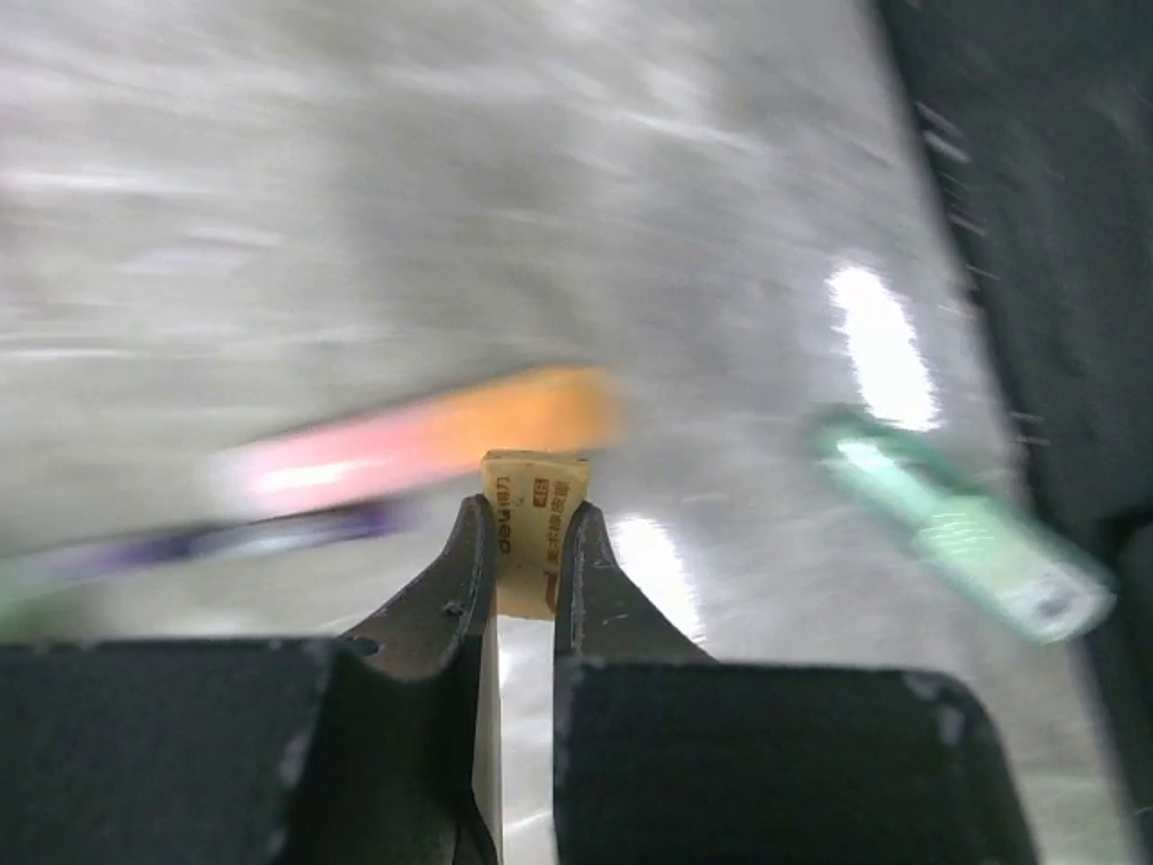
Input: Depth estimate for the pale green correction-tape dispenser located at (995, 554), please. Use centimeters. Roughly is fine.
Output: It's roughly 18 centimeters from the lens.
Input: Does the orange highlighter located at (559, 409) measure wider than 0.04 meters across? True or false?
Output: false
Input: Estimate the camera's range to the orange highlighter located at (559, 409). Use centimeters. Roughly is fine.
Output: The orange highlighter located at (559, 409) sits about 19 centimeters away.
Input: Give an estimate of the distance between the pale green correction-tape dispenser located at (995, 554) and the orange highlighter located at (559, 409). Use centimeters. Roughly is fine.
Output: Straight line: 12 centimeters.
